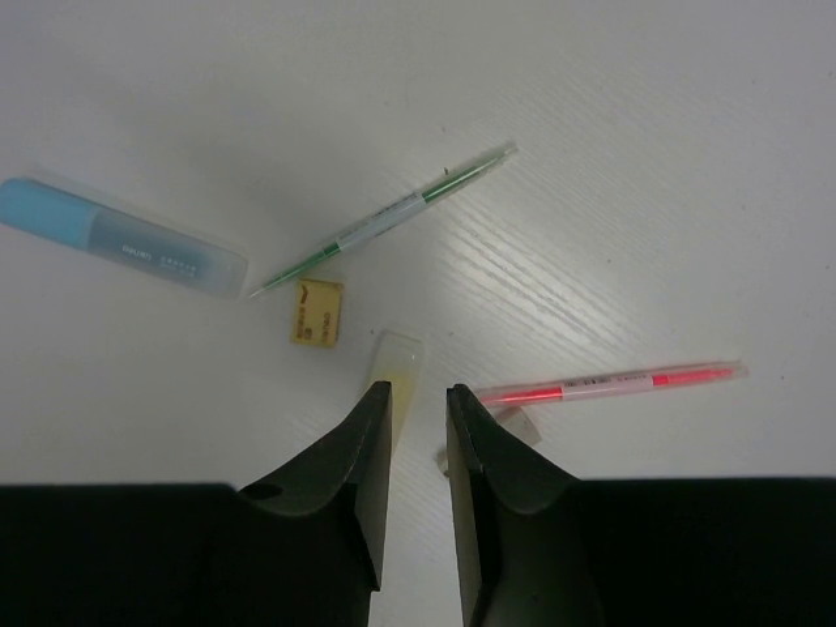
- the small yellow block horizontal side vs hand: left
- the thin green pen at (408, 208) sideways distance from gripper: 0.2 inches to the left
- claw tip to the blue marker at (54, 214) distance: 8.4 inches
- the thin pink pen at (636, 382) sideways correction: 4.5 inches to the right
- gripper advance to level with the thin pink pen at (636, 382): 2.8 inches
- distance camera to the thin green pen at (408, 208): 10.1 inches
